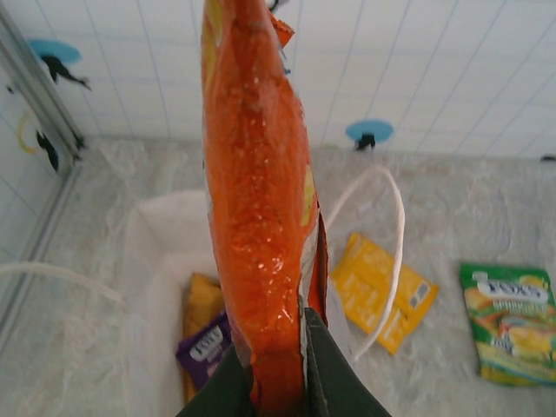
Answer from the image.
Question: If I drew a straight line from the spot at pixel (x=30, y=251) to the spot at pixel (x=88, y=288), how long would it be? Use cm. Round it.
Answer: My estimate is 12 cm.

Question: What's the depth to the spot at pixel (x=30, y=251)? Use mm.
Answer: 521 mm from the camera.

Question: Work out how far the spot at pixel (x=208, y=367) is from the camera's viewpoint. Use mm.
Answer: 324 mm or so.

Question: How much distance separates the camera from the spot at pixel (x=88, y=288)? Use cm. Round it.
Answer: Estimated at 49 cm.

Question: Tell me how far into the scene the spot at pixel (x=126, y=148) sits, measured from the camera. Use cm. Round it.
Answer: 63 cm.

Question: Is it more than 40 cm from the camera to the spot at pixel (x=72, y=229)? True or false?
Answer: True.

